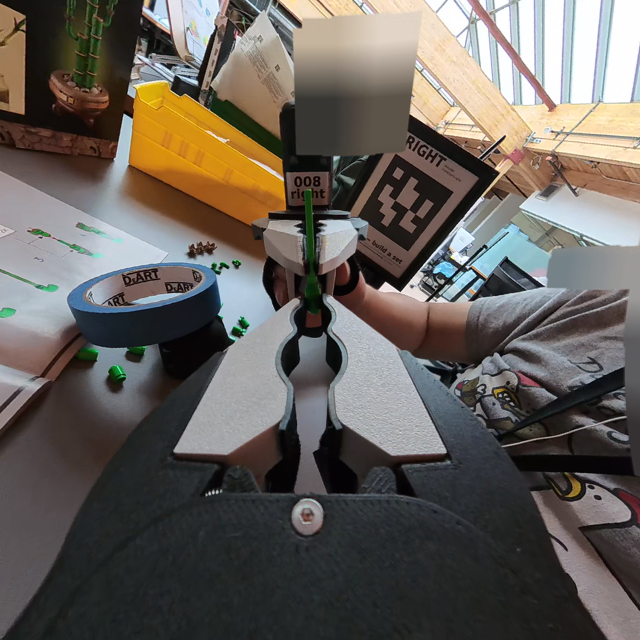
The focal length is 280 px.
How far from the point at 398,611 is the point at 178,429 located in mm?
57

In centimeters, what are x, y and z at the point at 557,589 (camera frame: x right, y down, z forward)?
(3.8, 4.3, 4.5)

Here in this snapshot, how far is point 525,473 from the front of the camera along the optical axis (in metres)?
0.265

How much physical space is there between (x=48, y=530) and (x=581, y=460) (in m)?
0.364

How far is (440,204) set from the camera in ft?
2.026

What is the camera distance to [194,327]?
0.193 meters

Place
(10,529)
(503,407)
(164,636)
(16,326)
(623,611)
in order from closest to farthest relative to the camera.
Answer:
(164,636) → (10,529) → (16,326) → (623,611) → (503,407)

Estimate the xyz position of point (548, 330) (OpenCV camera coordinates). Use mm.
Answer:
(274, 13, 337)

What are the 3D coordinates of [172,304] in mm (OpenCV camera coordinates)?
(-94, -9, 176)

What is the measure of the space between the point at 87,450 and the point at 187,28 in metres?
1.404

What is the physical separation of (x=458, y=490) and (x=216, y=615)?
0.048 m

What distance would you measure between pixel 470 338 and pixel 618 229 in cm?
619.8

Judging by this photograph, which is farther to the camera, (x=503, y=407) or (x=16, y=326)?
(x=503, y=407)

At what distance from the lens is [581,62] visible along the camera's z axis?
4.667 meters

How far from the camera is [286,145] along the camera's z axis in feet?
0.770

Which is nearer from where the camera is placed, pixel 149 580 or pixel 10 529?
pixel 149 580

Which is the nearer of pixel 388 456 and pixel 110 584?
pixel 110 584

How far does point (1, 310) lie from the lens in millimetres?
173

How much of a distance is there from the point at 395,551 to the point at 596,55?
7433 mm

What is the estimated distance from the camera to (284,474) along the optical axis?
20.6 centimetres

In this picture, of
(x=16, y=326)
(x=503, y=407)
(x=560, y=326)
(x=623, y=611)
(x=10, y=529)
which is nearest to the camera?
(x=10, y=529)

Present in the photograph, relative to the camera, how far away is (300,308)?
121 millimetres

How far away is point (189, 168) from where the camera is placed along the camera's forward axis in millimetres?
438
